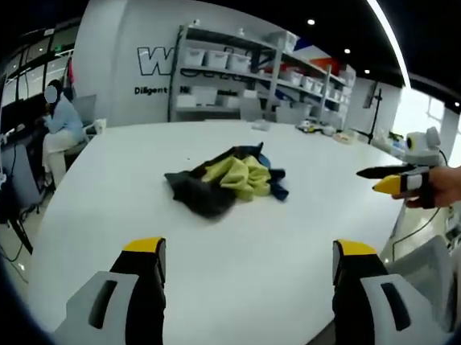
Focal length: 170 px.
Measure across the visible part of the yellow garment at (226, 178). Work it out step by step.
Physical size ≈ 17.9 cm
Edge pixels: (202, 178), (269, 178)
Size in the image = 269 - 202 = 67 px
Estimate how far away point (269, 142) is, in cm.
90.3
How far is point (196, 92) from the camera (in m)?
2.162
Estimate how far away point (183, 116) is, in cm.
237.3
